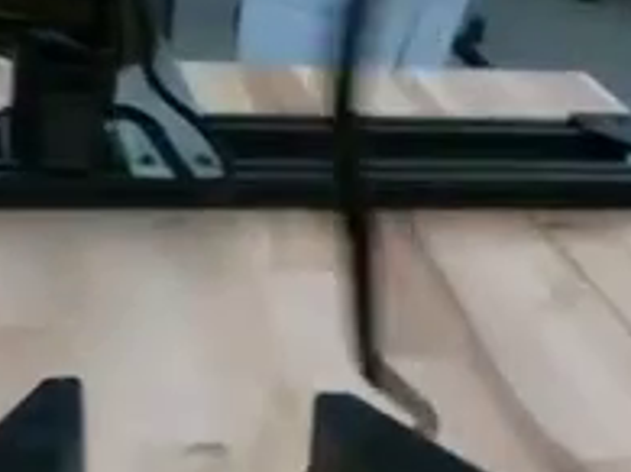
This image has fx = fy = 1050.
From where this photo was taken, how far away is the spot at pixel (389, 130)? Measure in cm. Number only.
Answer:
63.4
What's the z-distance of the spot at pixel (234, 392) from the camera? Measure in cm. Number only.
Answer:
44.0
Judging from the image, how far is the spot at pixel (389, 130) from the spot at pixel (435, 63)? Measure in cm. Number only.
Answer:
126.6
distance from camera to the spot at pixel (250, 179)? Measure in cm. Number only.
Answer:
55.9
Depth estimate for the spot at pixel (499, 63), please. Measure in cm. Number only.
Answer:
288.6
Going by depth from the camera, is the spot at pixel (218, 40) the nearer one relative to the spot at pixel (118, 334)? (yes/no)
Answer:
no
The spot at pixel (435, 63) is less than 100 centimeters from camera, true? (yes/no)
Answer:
no
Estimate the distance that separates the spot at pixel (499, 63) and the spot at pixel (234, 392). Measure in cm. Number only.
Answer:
254.8
